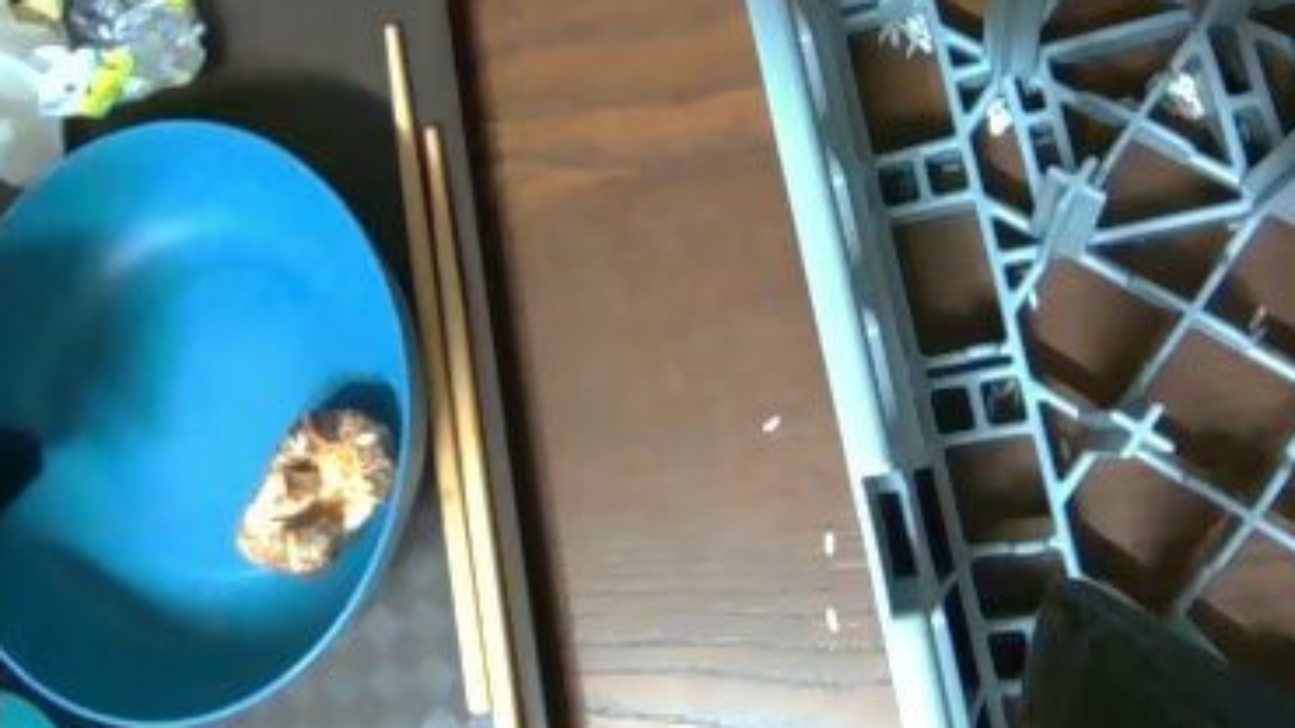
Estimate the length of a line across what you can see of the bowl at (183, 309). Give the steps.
Real span ≈ 20.5 cm
Edge pixels: (145, 128), (218, 719)
Span in pixels = √((218 − 145)² + (719 − 128)²) = 595 px
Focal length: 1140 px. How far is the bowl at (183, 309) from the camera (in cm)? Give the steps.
Depth = focal length × real span ÷ span in pixels = 1140 × 20.5 ÷ 595 = 39.3 cm
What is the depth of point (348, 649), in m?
0.392
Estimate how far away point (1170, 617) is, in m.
0.292
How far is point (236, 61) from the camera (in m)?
0.446
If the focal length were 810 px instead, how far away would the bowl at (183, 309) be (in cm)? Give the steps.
Depth = focal length × real span ÷ span in pixels = 810 × 20.5 ÷ 595 = 27.9 cm
